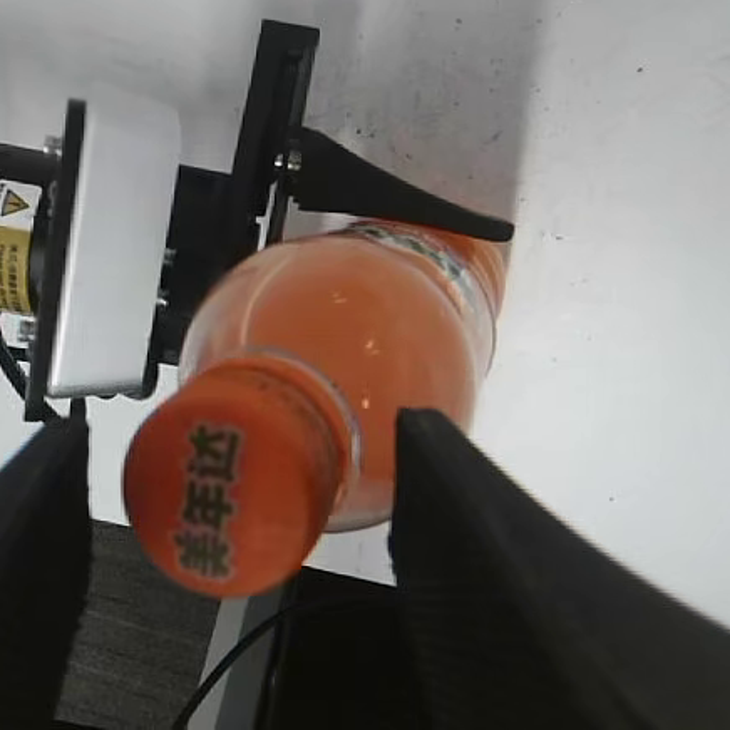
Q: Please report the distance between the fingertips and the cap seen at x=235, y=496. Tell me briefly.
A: The fingertips are 1.2 cm from the cap seen at x=235, y=496.
